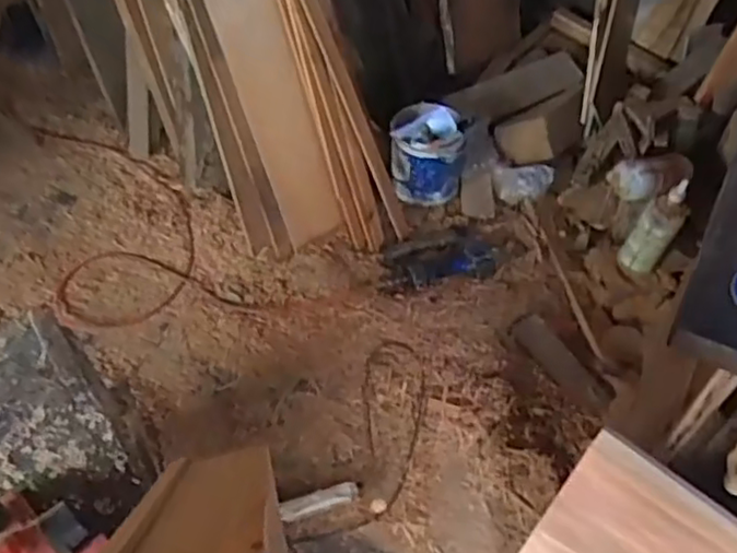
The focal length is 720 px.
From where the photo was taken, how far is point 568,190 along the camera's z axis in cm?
190.7

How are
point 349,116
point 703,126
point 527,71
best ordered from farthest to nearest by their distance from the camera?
point 527,71 → point 349,116 → point 703,126

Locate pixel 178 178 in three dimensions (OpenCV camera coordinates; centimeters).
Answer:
(-51.8, -26.7, 195.0)

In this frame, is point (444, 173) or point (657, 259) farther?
point (444, 173)

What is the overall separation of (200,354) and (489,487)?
2.304 feet

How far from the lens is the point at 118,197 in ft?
6.374

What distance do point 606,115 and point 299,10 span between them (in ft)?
2.918

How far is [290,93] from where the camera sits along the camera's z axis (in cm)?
167.9

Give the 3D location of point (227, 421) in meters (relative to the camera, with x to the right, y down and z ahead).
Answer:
(-0.305, 0.314, 1.556)

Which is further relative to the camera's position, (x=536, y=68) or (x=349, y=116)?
(x=536, y=68)

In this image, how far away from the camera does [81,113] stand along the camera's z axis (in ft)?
7.341

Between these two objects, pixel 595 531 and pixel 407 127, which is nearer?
pixel 595 531

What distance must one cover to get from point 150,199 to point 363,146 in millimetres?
599

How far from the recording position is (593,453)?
1.107 metres

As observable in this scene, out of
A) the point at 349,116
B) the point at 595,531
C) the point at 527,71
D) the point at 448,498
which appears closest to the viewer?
the point at 595,531

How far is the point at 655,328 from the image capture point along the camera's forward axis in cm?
160.7

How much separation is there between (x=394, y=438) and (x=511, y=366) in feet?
0.995

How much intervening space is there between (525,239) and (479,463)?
0.608 metres

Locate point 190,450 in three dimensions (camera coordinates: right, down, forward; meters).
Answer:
(-0.372, 0.365, 1.503)

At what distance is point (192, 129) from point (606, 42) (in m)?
1.127

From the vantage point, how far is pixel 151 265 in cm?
182.3

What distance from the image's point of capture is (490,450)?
1458mm

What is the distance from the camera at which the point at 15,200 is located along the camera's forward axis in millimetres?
1926
